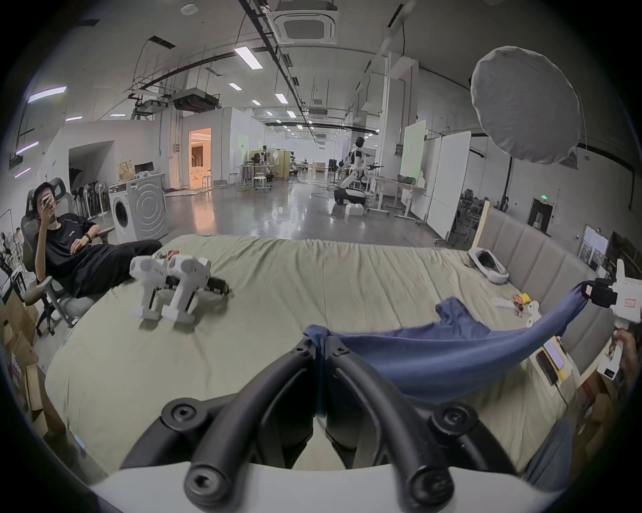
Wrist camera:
Input: 0.2 meters — is the spot at pixel (208, 343) closer than that to the camera?
Output: No.
Input: 2 meters — is the spot at pixel (205, 212) closer than that to the camera?
Output: No.
Input: 2.5 meters — is the spot at pixel (412, 213) closer than that to the camera?
Output: No.
Input: 9 meters — is the spot at pixel (334, 91) closer than that to the camera?
Output: Yes.
Input: 2 meters — is the spot at pixel (348, 276) closer than that to the camera?
Output: Yes.
Input: 0.3 meters — is the spot at pixel (204, 297) closer than that to the camera?
Output: No.
Input: Along the viewing direction, how far away is the spot at pixel (170, 193)?
Output: 5.01 meters.
Input: Length of the straight line joining the spot at pixel (204, 297) and the spot at pixel (348, 276)?
Output: 0.53 meters.
